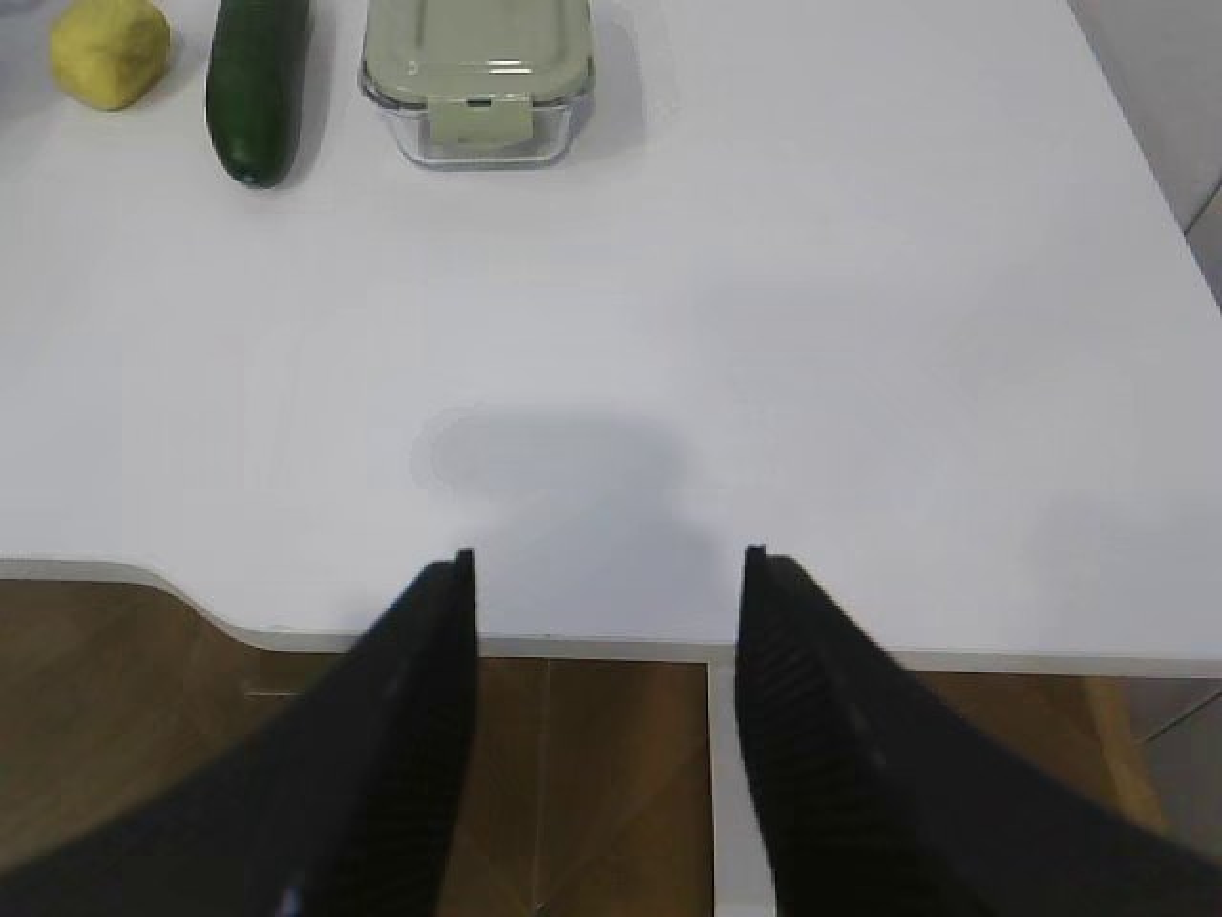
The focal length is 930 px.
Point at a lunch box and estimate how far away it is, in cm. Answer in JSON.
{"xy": [474, 79], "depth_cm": 41.4}
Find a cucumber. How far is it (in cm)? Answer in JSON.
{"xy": [258, 81], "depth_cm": 44.6}
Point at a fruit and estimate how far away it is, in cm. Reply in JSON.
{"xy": [107, 46], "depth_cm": 45.4}
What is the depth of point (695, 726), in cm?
103.5
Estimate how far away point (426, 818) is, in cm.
9.4
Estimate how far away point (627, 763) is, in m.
1.016
